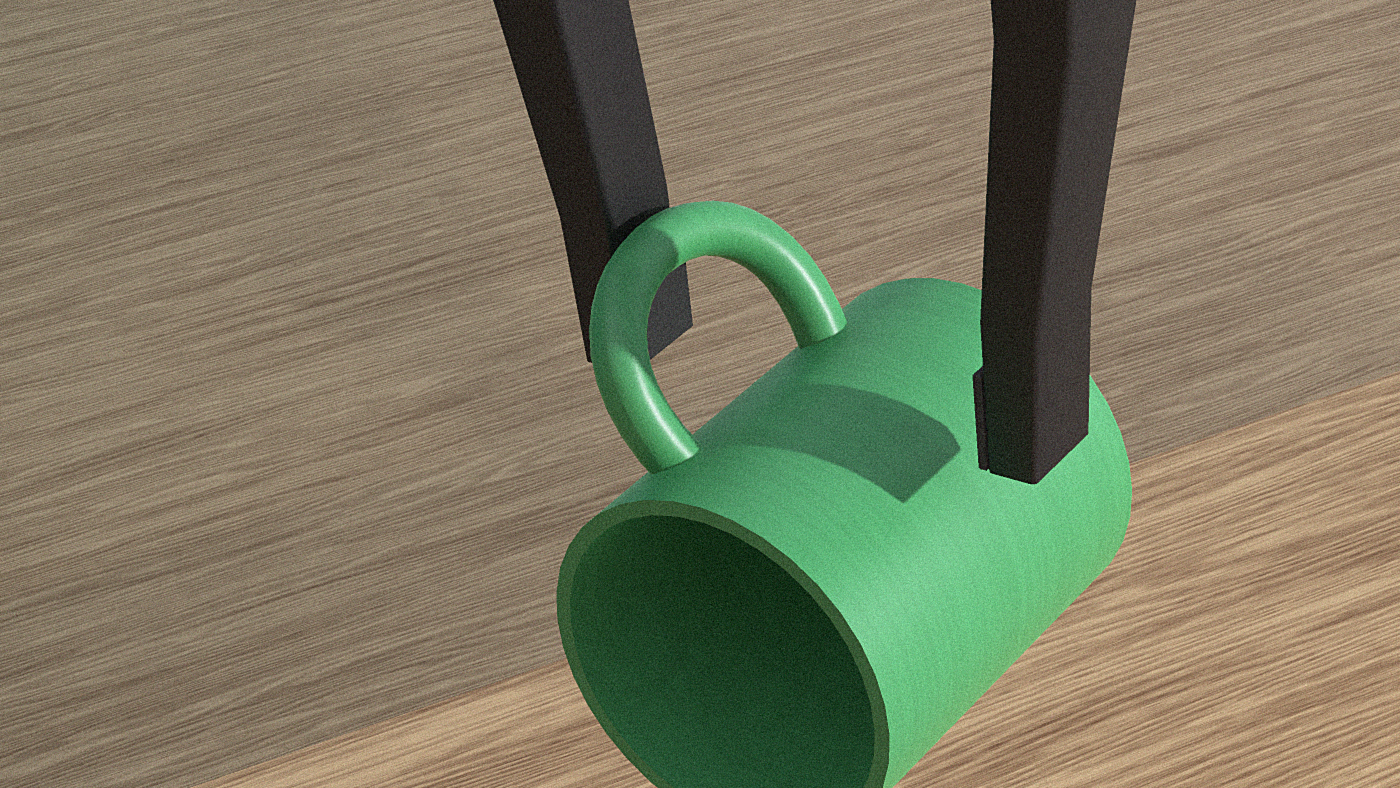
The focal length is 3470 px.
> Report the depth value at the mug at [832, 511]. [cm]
~59 cm.
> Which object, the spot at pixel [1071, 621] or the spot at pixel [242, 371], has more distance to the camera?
The spot at pixel [242, 371].
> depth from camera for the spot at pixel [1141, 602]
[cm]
~109 cm.
